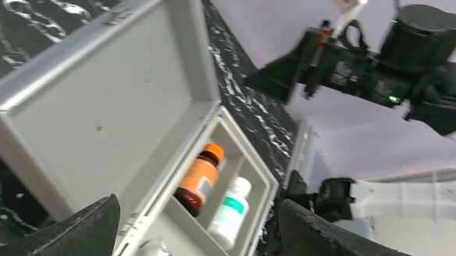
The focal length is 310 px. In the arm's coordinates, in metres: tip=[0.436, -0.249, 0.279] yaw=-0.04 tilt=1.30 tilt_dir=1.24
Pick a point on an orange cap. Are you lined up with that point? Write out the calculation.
Orange cap: at (215, 149)
Going straight down, the gripper lands at: (25, 233)
Gap right in the picture ≈ 0.175 m
Gap up in the picture ≈ 0.113 m
Picture right, in the arm's axes = (cos(yaw), sin(yaw)) = (cos(-0.04), sin(-0.04)) = (0.999, -0.040)
Picture up, in the arm's axes = (-sin(yaw), cos(yaw)) = (0.040, 0.999)
Move = gap right × picture right + gap up × picture up = 0.175 × (0.999, -0.040) + 0.113 × (0.040, 0.999) = (0.179, 0.106) m
New position = tip + move = (0.436, -0.249) + (0.179, 0.106) = (0.615, -0.143) m
Length of the move = √(0.179² + 0.106²) = 0.208 m
Lined up (within 0.02 m)? 0.208 ≥ 0.02, so no
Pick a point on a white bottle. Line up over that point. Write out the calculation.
White bottle: at (224, 229)
Going straight down, the gripper lands at: (25, 233)
Gap right in the picture ≈ 0.184 m
Gap up in the picture ≈ 0.012 m
Picture right, in the arm's axes = (cos(yaw), sin(yaw)) = (cos(-0.04), sin(-0.04)) = (0.999, -0.040)
Picture up, in the arm's axes = (-sin(yaw), cos(yaw)) = (0.040, 0.999)
Move = gap right × picture right + gap up × picture up = 0.184 × (0.999, -0.040) + 0.012 × (0.040, 0.999) = (0.184, 0.005) m
New position = tip + move = (0.436, -0.249) + (0.184, 0.005) = (0.620, -0.244) m
Length of the move = √(0.184² + 0.005²) = 0.184 m
Already lined up (within 0.02 m)? 0.184 ≥ 0.02, so no
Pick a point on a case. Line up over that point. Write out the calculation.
Case: at (113, 112)
Going straight down, the gripper lands at: (25, 233)
Gap right in the picture ≈ 0.023 m
Gap up in the picture ≈ 0.109 m
Picture right, in the arm's axes = (cos(yaw), sin(yaw)) = (cos(-0.04), sin(-0.04)) = (0.999, -0.040)
Picture up, in the arm's axes = (-sin(yaw), cos(yaw)) = (0.040, 0.999)
Move = gap right × picture right + gap up × picture up = 0.023 × (0.999, -0.040) + 0.109 × (0.040, 0.999) = (0.027, 0.108) m
New position = tip + move = (0.436, -0.249) + (0.027, 0.108) = (0.463, -0.141) m
Length of the move = √(0.027² + 0.108²) = 0.111 m
Already lined up (within 0.02 m)? 0.111 ≥ 0.02, so no
